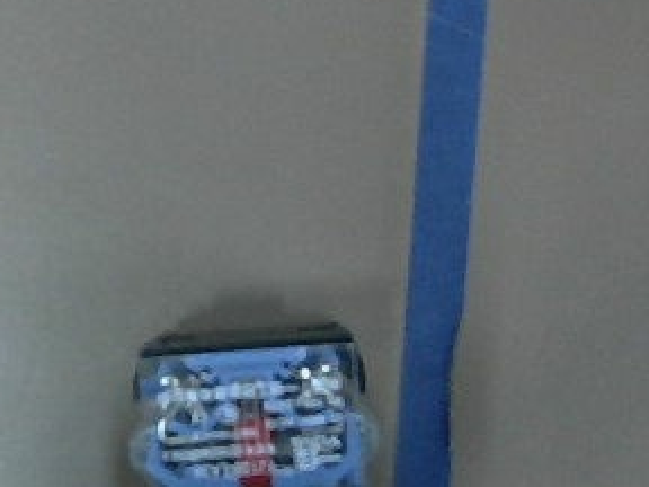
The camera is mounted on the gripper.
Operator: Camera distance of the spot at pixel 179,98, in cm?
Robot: 17.9
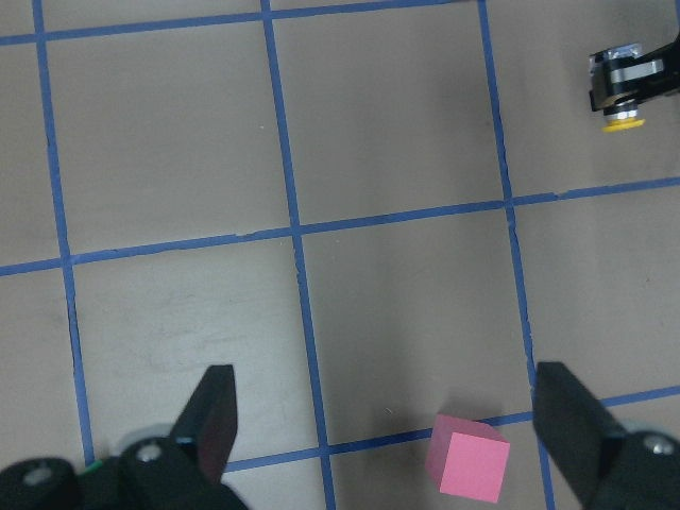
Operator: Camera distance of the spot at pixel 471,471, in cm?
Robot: 47.7
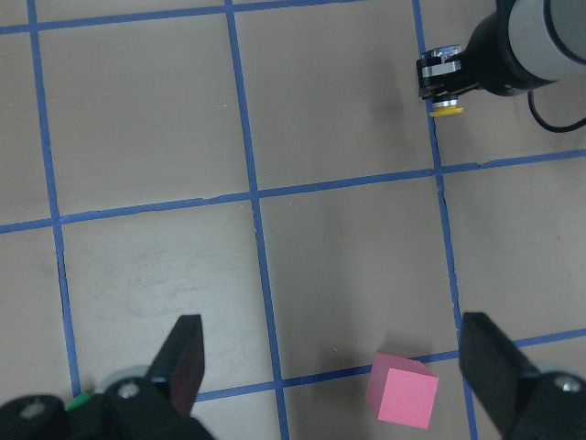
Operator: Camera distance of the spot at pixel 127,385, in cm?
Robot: 9.9
